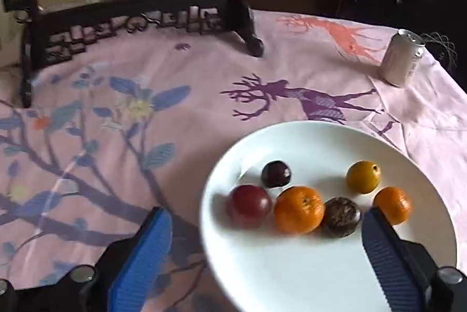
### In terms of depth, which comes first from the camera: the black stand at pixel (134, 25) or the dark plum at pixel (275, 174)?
The dark plum

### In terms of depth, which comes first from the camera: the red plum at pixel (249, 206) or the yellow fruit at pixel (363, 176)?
The red plum

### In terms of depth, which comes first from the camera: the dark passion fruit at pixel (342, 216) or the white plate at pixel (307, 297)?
The white plate

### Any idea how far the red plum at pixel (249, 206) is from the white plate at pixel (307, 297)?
4 inches

